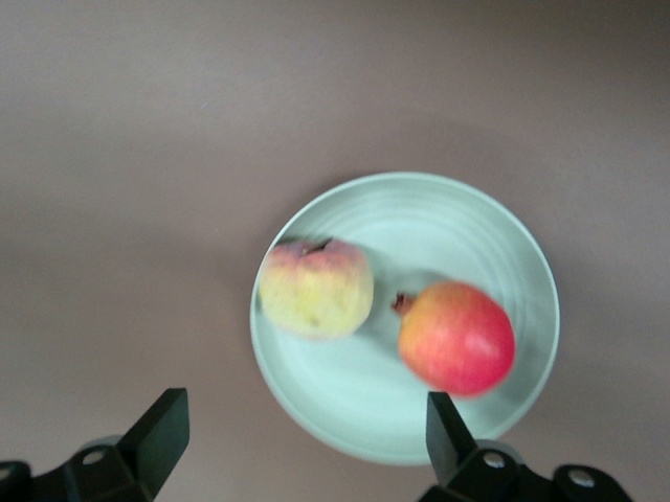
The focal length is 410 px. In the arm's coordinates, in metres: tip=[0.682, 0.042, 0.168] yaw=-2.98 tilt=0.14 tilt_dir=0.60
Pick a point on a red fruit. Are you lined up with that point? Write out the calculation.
Red fruit: pixel (456, 335)
Going straight down, the gripper lands at: (339, 315)
Offset right in the image ≈ 0.074 m
Offset up in the image ≈ -0.006 m
Image right, in the arm's axes = (cos(yaw), sin(yaw)) = (cos(-2.98), sin(-2.98)) = (-0.987, -0.161)
Image up, in the arm's axes = (-sin(yaw), cos(yaw)) = (0.161, -0.987)
Move = offset right · image right + offset up · image up = 0.074 · (-0.987, -0.161) + (-0.006) · (0.161, -0.987) = (-0.074, -0.006) m
New position = tip + move = (0.682, 0.042) + (-0.074, -0.006) = (0.608, 0.036) m
Length of the move = √((-0.074)² + (-0.006)²) = 0.074 m
Lined up (within 0.02 m)? 0.074 ≥ 0.02, so no
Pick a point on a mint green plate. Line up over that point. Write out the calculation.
Mint green plate: pixel (426, 229)
Going straight down, the gripper lands at: (339, 315)
Offset right in the image ≈ 0.060 m
Offset up in the image ≈ 0.051 m
Image right, in the arm's axes = (cos(yaw), sin(yaw)) = (cos(-2.98), sin(-2.98)) = (-0.987, -0.161)
Image up, in the arm's axes = (-sin(yaw), cos(yaw)) = (0.161, -0.987)
Move = offset right · image right + offset up · image up = 0.060 · (-0.987, -0.161) + 0.051 · (0.161, -0.987) = (-0.051, -0.060) m
New position = tip + move = (0.682, 0.042) + (-0.051, -0.060) = (0.631, -0.018) m
Length of the move = √((-0.051)² + (-0.060)²) = 0.079 m
Lined up to begin with (within 0.02 m)? 0.079 ≥ 0.02, so no
